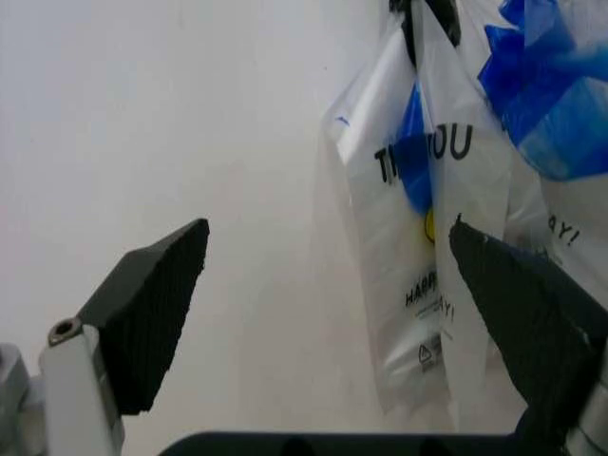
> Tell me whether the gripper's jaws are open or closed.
The gripper's jaws are open, with a wide gap between them.
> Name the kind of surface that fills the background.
A plain, whitish surface
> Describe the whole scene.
Thin white plastic bags with black printed lettering and a bit of yellow are bunched on the right side, with crumpled blue plastic among them. The rest of the view is mostly a plain pale surface. Two dark, ridged gripper fingers reach in from the lower left and right.
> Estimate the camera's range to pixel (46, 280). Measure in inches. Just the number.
14.5
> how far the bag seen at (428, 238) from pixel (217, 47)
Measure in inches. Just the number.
12.7
